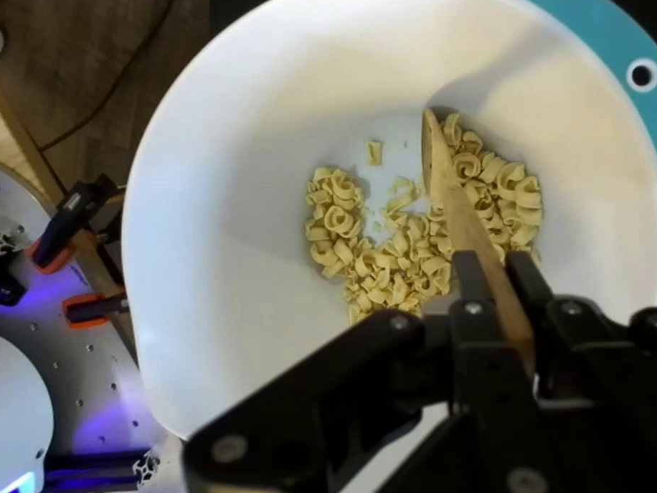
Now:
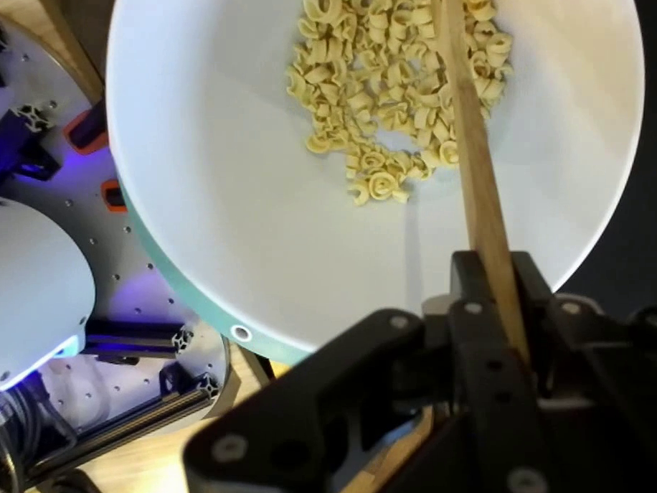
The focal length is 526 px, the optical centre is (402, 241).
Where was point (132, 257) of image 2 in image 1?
[94, 379]
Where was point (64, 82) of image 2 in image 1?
[31, 206]
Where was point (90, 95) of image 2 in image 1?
[53, 215]
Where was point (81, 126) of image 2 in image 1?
[41, 245]
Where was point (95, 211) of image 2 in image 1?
[59, 332]
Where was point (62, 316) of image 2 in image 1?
[17, 447]
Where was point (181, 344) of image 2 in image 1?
[145, 473]
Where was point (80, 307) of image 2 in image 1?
[38, 438]
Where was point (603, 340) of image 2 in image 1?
on the gripper
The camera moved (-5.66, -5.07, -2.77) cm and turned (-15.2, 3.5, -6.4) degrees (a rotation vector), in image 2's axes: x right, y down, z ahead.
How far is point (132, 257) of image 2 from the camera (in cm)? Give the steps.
Same point in image 1: (94, 379)
Lens distortion: small
With the camera's turn undone = (94, 379) rotated by (15.2, -3.5, 6.4) degrees = (52, 202)
Disparity in x = 52 - 132 = -80 px
Pixels from centre = 52 - 402 = -350 px
Depth = (focal length × move right - pixels from centre × move ahead) / disparity = (526 × (-5.66) - (-350) × (-2.77)) / (-80) = (-2977.16 - 969.5) / (-80) = -3946.66 / (-80) = 49.3 cm
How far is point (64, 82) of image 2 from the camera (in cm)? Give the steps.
Same point in image 1: (31, 206)
Lens distortion: small
With the camera's turn undone = (31, 206) rotated by (15.2, -3.5, 6.4) degrees = (-32, 5)
Disparity in x = -32 - 64 = -96 px
Pixels from centre = -32 - 402 = -434 px
Depth = (focal length × move right - pixels from centre × move ahead) / disparity = (526 × (-5.66) - (-434) × (-2.77)) / (-96) = (-2977.16 - 1202.18) / (-96) = -4179.34 / (-96) = 43.5 cm
